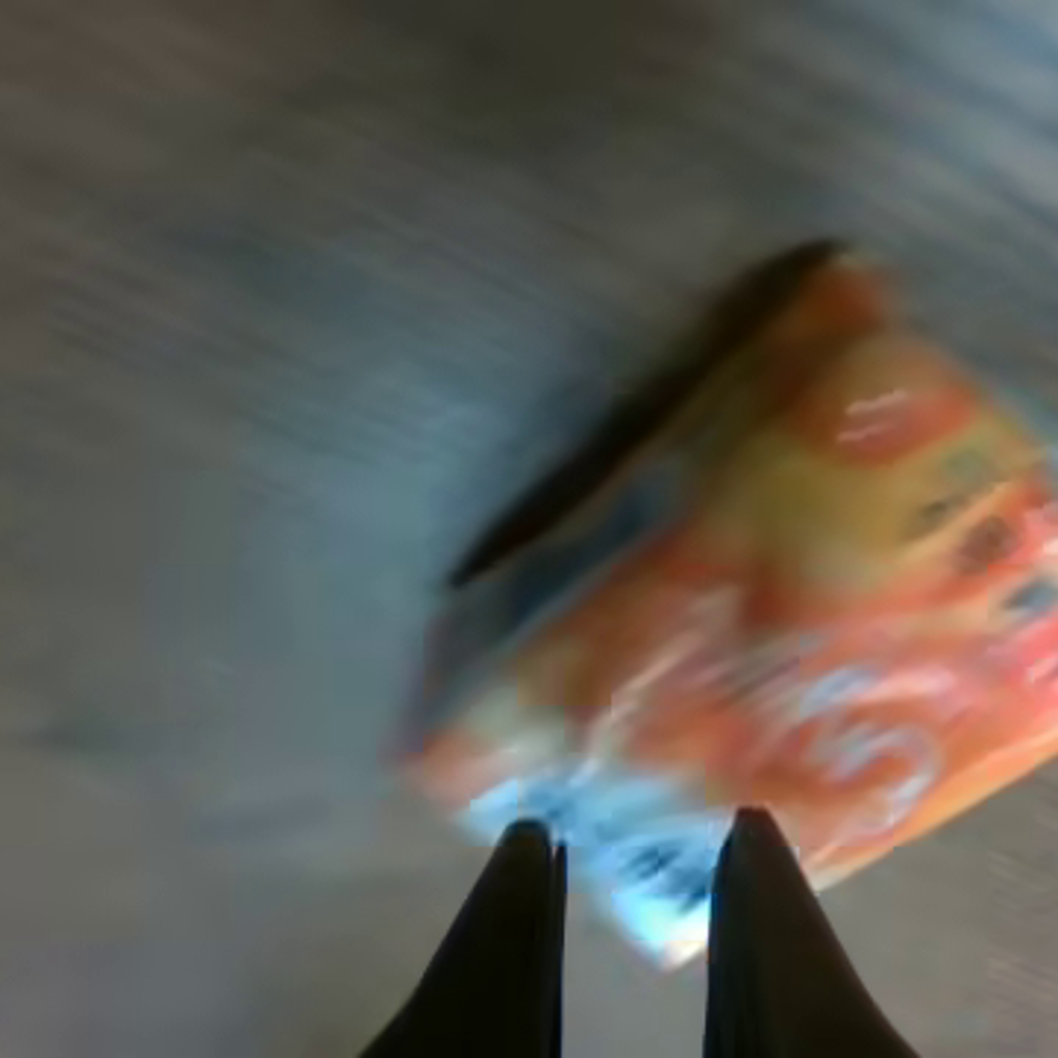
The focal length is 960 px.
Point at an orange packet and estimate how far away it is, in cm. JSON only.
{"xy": [847, 621], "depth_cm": 8.9}
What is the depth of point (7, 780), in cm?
16.3
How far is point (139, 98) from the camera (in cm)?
9.7
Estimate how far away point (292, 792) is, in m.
0.157
